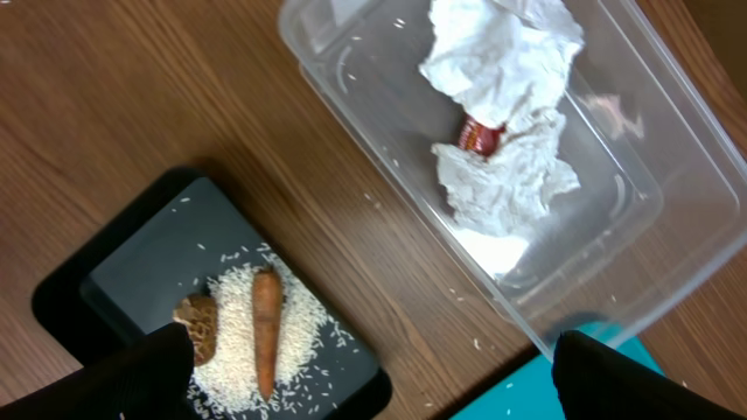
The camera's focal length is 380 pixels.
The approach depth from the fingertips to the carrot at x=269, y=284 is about 19.5 centimetres.
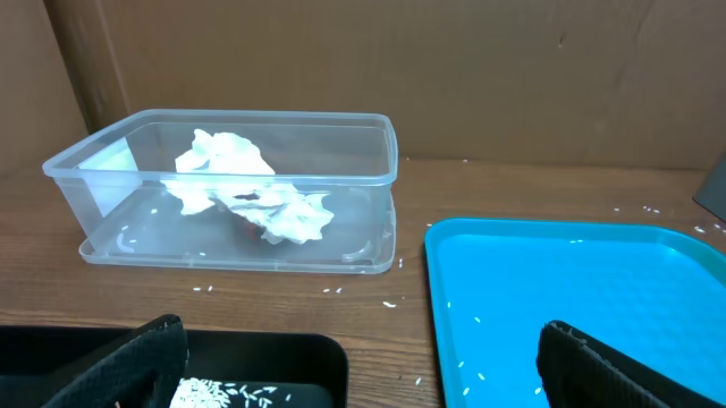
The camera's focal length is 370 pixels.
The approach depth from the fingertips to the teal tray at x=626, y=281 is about 21.9 centimetres.
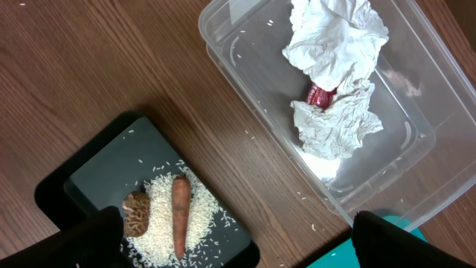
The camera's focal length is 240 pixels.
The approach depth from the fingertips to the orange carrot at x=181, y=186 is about 19.1 centimetres.
